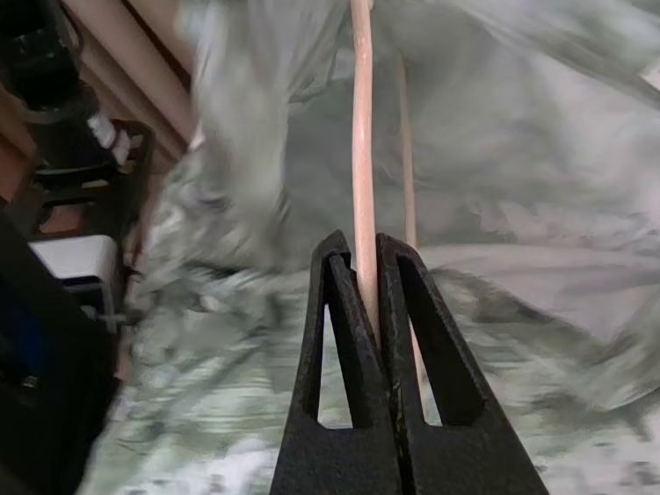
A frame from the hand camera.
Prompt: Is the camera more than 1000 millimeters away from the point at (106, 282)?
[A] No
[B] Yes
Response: A

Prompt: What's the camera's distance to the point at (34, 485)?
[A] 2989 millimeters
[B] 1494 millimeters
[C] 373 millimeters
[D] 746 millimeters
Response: C

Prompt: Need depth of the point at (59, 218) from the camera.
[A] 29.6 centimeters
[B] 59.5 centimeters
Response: B

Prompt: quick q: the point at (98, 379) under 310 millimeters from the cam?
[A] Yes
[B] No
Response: B

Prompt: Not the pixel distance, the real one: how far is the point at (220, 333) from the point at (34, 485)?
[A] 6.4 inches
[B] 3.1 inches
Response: A

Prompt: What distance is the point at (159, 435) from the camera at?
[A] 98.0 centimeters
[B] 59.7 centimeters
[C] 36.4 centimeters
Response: C

